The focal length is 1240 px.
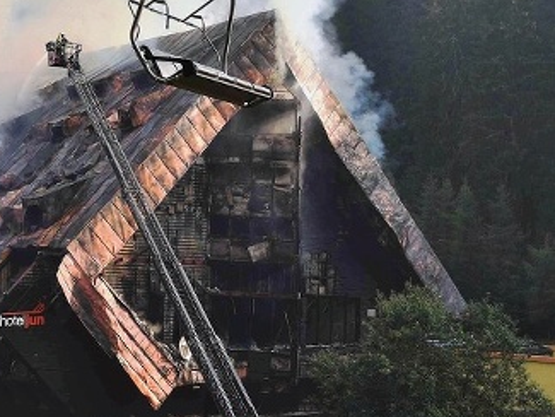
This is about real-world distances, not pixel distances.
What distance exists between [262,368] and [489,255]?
32517 millimetres

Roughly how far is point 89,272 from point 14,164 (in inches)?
389

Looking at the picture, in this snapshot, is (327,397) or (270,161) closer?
(327,397)

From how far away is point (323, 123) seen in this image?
46135 millimetres

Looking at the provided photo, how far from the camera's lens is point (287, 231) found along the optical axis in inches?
1831

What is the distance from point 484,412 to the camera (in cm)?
3117

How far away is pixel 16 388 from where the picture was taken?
134ft

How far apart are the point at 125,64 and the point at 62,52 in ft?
30.8

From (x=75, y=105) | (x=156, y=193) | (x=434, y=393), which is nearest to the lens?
(x=434, y=393)

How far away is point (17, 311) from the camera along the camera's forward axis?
1528 inches

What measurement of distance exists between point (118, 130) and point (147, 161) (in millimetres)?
3828

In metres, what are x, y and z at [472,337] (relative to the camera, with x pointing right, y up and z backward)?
(5.02, -3.33, -32.22)

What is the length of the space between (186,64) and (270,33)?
3299cm

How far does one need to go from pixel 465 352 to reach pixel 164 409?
13.2m

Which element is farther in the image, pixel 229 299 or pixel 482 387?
pixel 229 299

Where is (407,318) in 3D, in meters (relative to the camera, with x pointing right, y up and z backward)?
(3.37, -2.87, -32.41)

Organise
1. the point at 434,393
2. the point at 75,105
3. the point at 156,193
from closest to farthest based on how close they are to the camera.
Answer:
the point at 434,393 → the point at 156,193 → the point at 75,105

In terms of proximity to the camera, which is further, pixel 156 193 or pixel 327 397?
pixel 156 193

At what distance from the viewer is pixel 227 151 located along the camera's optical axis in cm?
4536

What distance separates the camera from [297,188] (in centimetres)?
4683

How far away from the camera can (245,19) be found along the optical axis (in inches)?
1795

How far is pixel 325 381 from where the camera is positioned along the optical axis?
32295 mm

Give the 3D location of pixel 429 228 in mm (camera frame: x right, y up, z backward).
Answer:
(9449, -1223, -77621)
